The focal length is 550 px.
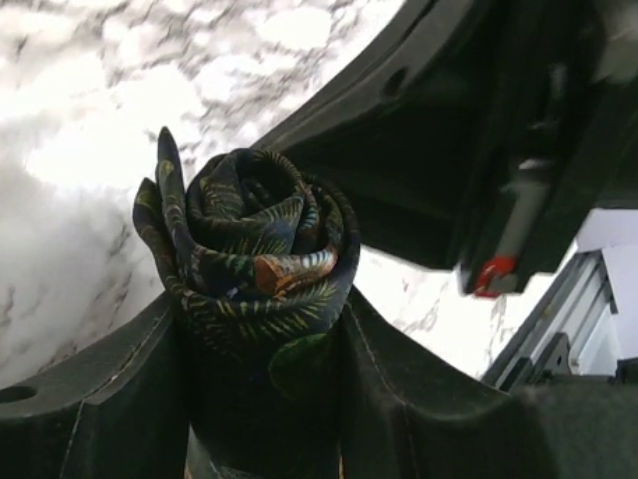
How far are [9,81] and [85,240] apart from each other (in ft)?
0.21

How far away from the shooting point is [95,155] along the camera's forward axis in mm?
217

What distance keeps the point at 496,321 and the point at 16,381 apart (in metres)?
0.41

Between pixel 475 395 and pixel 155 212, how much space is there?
0.08 metres

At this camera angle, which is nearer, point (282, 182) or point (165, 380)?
point (165, 380)

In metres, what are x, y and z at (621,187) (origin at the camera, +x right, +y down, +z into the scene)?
(0.072, -0.012, 0.133)

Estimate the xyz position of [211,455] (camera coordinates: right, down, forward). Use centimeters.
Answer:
(-2.5, 5.1, 12.8)

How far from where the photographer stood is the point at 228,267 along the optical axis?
0.345ft

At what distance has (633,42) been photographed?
9.8 cm

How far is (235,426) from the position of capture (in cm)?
11.9

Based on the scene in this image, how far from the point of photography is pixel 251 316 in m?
0.10

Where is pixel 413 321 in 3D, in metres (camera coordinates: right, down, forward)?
(0.066, 0.057, 0.389)

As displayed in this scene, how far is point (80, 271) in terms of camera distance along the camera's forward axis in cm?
20.7

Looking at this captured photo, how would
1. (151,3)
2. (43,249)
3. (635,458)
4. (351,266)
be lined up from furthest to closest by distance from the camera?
(151,3) > (43,249) > (351,266) > (635,458)

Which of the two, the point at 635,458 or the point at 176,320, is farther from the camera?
the point at 176,320

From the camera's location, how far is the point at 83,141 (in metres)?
0.21

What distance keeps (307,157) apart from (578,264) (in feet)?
2.12

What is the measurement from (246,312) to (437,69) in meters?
0.07

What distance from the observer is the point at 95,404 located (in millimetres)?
66

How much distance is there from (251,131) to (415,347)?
0.21 m

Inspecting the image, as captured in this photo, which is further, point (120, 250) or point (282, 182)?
point (120, 250)

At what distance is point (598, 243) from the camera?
760 mm

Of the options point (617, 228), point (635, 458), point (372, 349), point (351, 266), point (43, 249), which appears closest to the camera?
point (635, 458)
